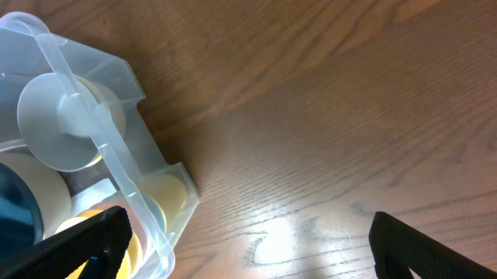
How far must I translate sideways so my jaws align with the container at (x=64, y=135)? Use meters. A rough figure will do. left: 0.25 m
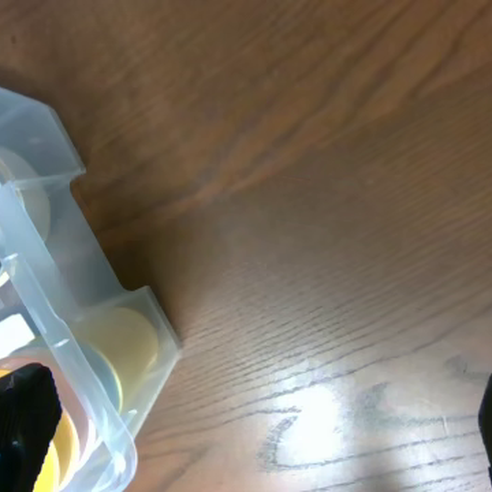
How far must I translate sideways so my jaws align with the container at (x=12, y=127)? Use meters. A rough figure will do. left: 0.18 m
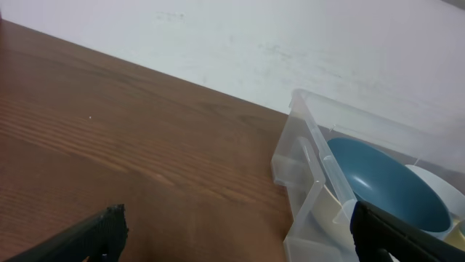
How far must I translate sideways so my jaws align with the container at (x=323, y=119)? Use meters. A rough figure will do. right: 0.15 m
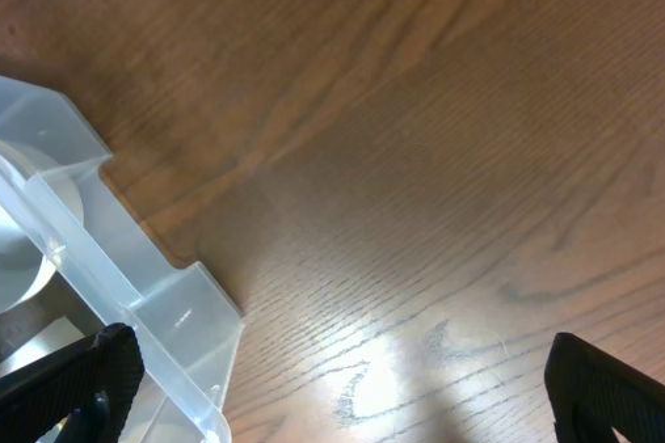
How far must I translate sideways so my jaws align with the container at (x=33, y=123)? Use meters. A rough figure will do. left: 0.20 m
